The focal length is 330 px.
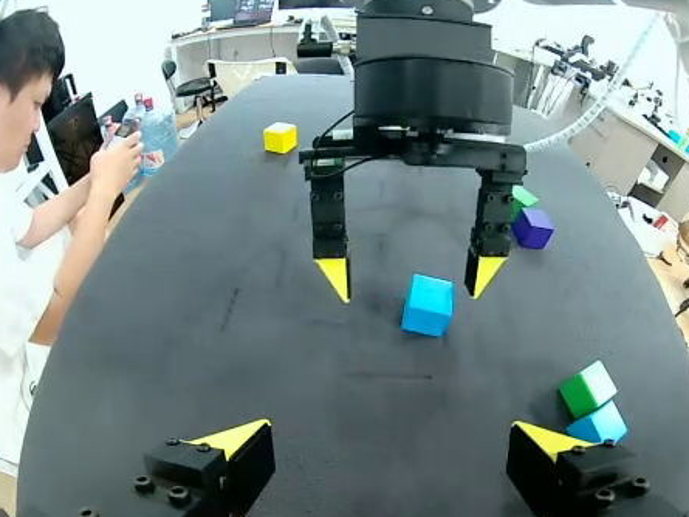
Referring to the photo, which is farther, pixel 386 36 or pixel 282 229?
pixel 282 229

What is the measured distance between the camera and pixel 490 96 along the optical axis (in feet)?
0.334

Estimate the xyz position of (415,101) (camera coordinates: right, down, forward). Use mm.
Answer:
(23, -57, 106)

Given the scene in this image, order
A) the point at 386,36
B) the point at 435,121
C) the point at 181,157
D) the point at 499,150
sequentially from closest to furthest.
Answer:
the point at 435,121, the point at 386,36, the point at 499,150, the point at 181,157

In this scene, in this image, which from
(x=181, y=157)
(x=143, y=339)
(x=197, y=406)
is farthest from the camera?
(x=181, y=157)

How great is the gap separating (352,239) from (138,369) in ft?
0.698

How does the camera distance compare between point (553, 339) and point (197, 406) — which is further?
point (553, 339)

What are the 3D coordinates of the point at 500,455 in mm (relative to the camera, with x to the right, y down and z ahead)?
(100, 127, 166)

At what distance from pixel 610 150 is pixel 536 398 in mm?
1985

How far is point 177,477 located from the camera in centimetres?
6.0

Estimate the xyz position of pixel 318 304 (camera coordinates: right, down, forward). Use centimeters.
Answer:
(-2.0, 3.4, 24.7)

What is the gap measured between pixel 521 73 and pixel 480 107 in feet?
9.674

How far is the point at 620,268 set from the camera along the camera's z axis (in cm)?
29.4

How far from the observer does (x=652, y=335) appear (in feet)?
0.751

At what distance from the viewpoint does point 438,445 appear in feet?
0.571

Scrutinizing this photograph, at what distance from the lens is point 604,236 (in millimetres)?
334

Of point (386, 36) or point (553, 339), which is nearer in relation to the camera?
point (386, 36)

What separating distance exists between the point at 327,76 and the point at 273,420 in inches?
28.07

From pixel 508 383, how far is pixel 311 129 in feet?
1.358

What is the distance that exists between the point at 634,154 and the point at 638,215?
418mm

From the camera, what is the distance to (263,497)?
150mm

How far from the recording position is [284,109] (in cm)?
51.5

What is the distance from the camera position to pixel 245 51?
8.494ft
